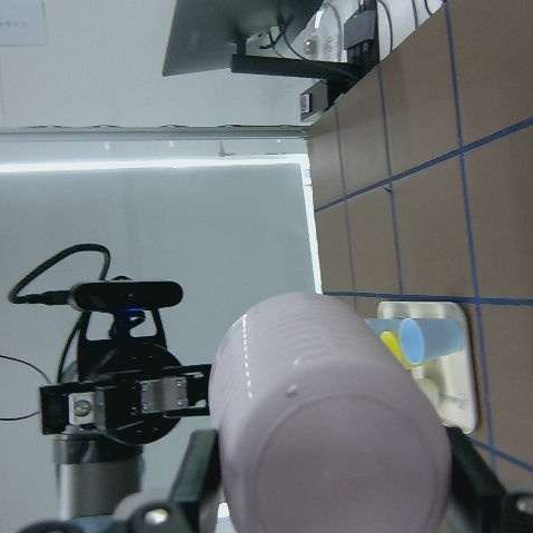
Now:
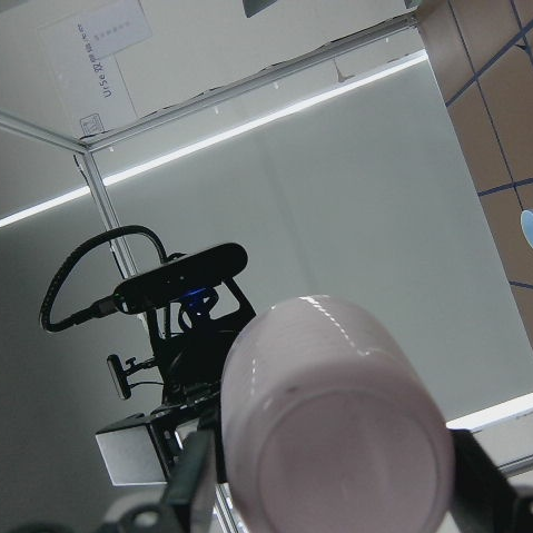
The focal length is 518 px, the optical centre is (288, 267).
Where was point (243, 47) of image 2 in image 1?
[137, 91]
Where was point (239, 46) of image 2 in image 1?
[134, 89]
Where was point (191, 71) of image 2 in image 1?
[78, 94]
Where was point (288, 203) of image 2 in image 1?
[139, 250]
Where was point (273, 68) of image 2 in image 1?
[174, 128]
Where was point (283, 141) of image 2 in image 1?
[151, 190]
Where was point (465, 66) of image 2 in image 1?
[338, 186]
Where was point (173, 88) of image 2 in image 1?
[52, 102]
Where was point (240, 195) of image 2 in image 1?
[92, 228]
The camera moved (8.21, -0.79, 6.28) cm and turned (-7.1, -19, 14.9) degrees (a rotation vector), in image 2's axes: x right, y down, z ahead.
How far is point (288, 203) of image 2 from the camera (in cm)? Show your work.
Match in image 1: (139, 250)
Lens distortion: small
With the camera's turn undone = (139, 250) rotated by (7.1, 19, -14.9) degrees = (305, 203)
Disparity in x = 305 - 288 = 17 px
Pixels from centre = 305 - 288 = 17 px
Depth = (focal length · move right - pixels from centre · move ahead) / disparity = (518 · 8.21 - 17 · 6.28) / 17 = (4252.78 - 106.76) / 17 = 4146.02 / 17 = 243.9 cm
